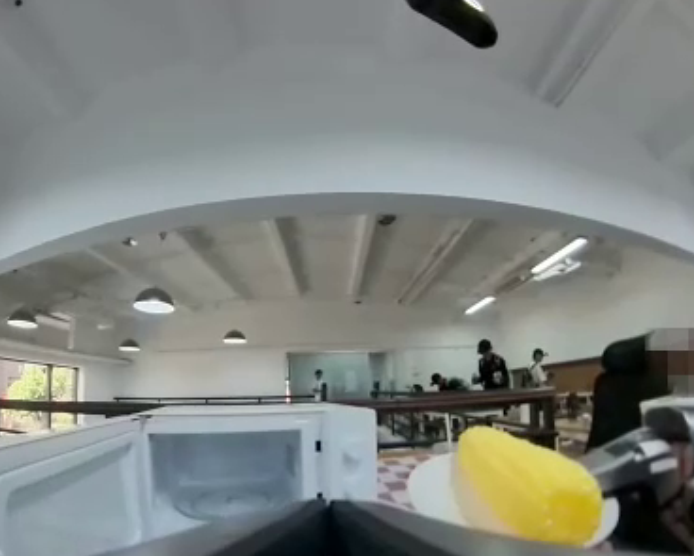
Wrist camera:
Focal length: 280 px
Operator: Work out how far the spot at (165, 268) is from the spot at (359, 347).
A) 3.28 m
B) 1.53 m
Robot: A
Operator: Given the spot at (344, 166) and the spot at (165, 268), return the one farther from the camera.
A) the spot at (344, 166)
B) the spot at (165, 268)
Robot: B
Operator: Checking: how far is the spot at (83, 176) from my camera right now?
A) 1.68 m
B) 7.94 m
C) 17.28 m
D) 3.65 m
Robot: A
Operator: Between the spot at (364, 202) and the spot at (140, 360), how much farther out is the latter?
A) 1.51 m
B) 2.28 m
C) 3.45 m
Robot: B
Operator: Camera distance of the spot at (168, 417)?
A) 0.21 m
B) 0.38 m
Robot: B
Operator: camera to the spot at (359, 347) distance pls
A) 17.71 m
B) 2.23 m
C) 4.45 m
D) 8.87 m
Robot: C
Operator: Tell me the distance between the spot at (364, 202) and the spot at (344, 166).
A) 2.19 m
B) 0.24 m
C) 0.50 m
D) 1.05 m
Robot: B
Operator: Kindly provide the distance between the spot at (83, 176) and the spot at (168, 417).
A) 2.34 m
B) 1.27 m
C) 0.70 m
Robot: A
